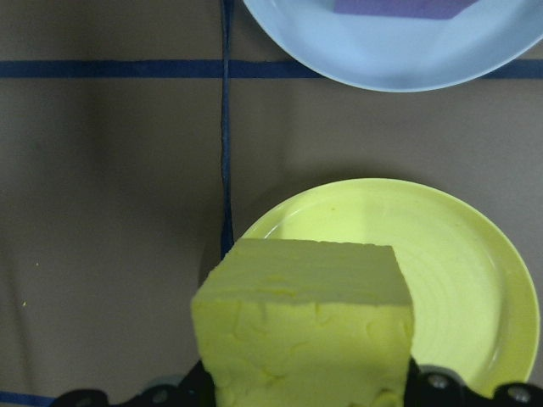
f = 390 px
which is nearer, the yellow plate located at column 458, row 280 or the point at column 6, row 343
Closer: the yellow plate located at column 458, row 280

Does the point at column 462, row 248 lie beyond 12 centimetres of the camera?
yes

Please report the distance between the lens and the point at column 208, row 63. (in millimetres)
I'd estimate 239 millimetres.

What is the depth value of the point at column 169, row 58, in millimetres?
It's about 243 millimetres away.

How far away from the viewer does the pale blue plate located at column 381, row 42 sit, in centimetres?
Roughly 22.1 centimetres.

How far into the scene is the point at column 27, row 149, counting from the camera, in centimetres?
It's roughly 26.5 centimetres from the lens.

